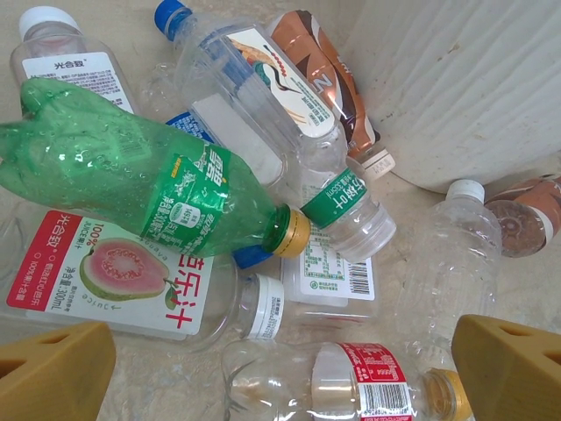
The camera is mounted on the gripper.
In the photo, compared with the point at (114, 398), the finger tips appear higher.
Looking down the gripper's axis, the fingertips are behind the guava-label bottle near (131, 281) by 7.4 centimetres.
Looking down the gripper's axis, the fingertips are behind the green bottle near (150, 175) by 7.9 centimetres.
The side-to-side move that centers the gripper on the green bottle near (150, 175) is 6.0 centimetres to the left.
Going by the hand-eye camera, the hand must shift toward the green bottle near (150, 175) up.
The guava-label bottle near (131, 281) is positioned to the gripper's left.
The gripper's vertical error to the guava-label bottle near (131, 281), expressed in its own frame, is 4.1 centimetres down.
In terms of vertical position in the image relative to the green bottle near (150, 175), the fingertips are further down.
